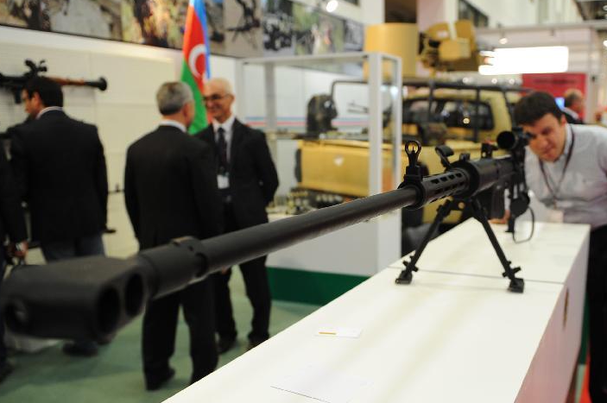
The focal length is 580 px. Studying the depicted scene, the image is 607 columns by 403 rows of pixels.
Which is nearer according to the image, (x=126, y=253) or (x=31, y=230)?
(x=31, y=230)

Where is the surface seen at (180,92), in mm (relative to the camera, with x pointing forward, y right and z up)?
(2983, -628, 557)

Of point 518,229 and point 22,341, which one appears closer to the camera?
point 518,229

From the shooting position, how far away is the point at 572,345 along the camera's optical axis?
2464 millimetres

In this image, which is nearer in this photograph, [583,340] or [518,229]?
[518,229]

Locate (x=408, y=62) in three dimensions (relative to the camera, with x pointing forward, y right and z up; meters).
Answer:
(8.16, 1.48, 1.95)

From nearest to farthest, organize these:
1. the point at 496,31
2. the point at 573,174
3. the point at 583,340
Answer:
the point at 573,174 → the point at 583,340 → the point at 496,31

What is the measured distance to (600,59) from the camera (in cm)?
1171

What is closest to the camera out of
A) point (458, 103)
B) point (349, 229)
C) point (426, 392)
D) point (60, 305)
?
point (60, 305)

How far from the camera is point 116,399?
3.20 meters

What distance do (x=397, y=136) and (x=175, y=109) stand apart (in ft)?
6.97

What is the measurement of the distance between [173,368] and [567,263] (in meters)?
2.33

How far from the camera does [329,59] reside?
455 centimetres

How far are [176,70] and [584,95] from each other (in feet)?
25.4

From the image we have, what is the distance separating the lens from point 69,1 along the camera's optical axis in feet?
15.9

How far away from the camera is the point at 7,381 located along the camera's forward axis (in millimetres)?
3503

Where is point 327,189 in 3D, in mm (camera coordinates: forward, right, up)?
(4633, 194, 96)

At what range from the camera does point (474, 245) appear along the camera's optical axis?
2546 mm

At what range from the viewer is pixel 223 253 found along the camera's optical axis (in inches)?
28.8

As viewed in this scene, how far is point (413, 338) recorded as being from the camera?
1.46 metres

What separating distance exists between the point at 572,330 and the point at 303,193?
2.64 m

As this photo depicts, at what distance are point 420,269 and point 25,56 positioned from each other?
11.8ft

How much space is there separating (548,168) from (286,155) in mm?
2452
